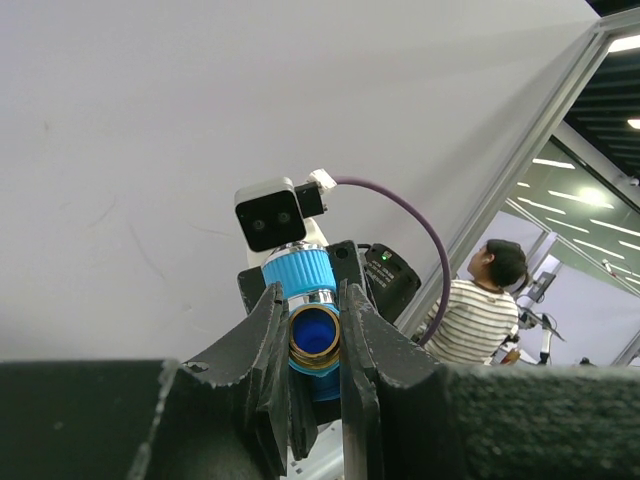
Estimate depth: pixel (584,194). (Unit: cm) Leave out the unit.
365.5

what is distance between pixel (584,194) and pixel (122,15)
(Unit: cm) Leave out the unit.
418.3

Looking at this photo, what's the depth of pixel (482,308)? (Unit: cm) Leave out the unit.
170.0

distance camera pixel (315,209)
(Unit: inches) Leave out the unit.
11.0

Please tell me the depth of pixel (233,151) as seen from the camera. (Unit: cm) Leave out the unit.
56.3

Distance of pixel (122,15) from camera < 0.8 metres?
Yes

